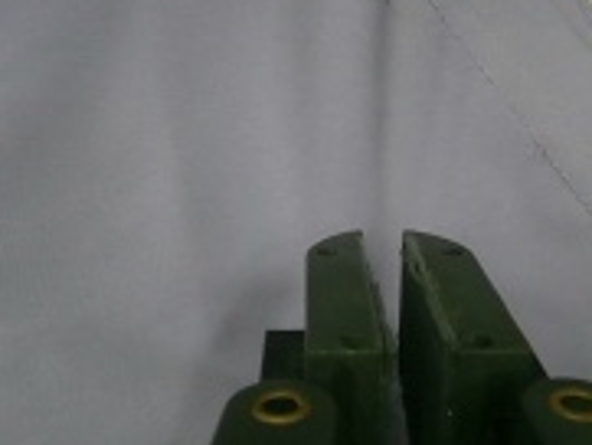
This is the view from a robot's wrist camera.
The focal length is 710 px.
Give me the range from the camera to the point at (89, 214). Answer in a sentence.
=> The point at (89, 214) appears at a camera distance of 10.7 cm.
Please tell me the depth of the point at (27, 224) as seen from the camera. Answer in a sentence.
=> Judging by eye, the point at (27, 224) is 10.6 cm from the camera.
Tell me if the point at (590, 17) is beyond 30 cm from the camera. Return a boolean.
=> False
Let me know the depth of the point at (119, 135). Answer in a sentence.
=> The point at (119, 135) is at a depth of 11.6 cm.
